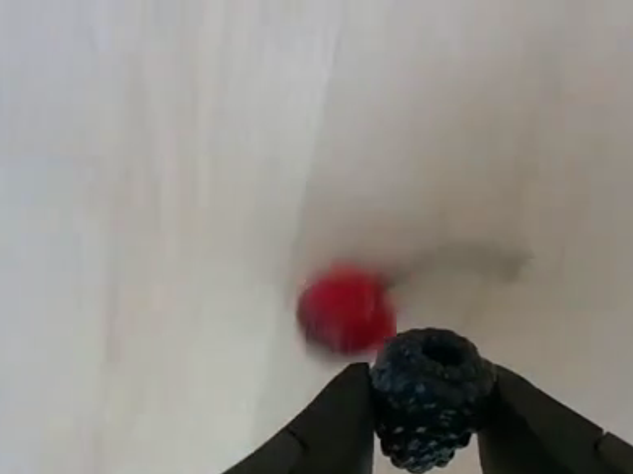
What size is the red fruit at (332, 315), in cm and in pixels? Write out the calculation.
True size ≈ 2.4 cm
Edge pixels: (300, 326), (387, 297)
Size in the image = sqrt((387 - 300)^2 + (326 - 297)^2) = 92 px
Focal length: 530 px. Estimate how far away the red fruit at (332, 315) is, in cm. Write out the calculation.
Depth = focal length * true size / size in the image = 530 * 2.4 / 92 = 13.8 cm
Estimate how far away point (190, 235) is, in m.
0.14
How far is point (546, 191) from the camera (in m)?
0.12
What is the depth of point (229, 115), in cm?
12.7
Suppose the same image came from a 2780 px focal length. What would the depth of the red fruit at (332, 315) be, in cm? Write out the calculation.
Depth = focal length * true size / size in the image = 2780 * 2.4 / 92 = 72.5 cm
